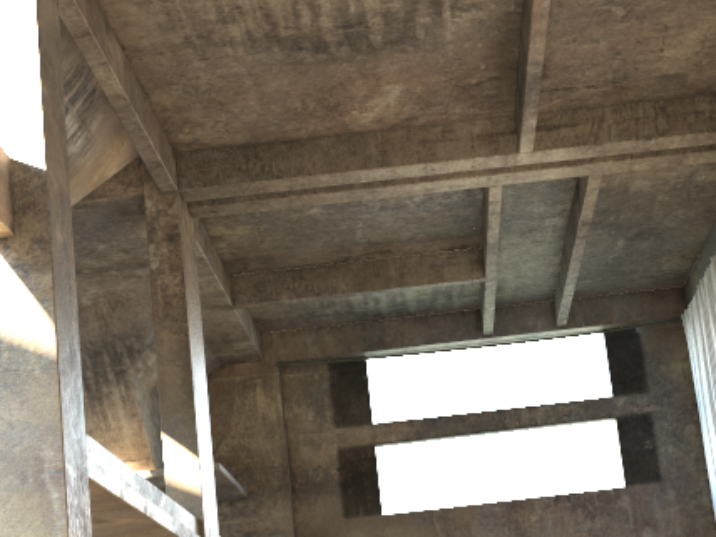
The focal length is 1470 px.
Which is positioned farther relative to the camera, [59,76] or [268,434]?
[268,434]

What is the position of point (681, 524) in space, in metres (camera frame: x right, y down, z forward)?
(6.14, 4.85, 27.26)

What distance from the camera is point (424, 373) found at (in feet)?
190

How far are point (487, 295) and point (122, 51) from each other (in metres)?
10.3

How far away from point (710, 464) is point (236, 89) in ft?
41.5

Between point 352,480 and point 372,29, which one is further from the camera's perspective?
point 352,480

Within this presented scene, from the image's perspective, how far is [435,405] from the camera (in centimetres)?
5760

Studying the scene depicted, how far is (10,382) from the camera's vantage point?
1153 centimetres

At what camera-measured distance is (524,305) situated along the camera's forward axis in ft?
93.3

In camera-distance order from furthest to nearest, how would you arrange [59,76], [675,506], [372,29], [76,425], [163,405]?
[675,506]
[163,405]
[372,29]
[59,76]
[76,425]

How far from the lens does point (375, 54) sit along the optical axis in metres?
17.7

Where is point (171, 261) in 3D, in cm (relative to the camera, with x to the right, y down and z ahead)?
(-241, -7, 1949)

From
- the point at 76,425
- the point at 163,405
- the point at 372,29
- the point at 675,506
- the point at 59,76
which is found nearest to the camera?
the point at 76,425

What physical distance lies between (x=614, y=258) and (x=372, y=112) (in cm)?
839

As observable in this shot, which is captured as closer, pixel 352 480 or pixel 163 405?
pixel 163 405

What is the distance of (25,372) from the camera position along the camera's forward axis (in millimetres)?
11546

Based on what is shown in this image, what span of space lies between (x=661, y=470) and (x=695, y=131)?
9.96 m

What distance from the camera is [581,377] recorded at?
186ft

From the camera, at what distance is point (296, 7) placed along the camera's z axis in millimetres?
16482

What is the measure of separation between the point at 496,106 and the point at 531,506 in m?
10.6

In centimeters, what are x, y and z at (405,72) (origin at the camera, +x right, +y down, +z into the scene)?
(60, -237, 1826)

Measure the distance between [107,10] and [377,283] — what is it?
9628mm

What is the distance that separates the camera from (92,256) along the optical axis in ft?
72.0
